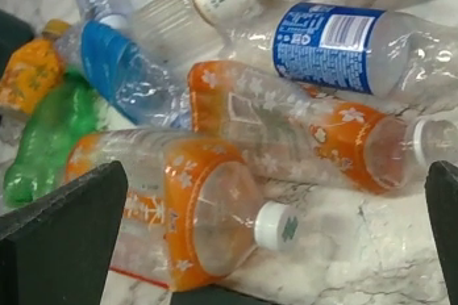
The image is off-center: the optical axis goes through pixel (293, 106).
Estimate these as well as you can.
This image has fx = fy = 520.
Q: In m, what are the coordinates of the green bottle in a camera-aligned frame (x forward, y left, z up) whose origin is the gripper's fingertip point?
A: 0.376, 0.231, 0.007
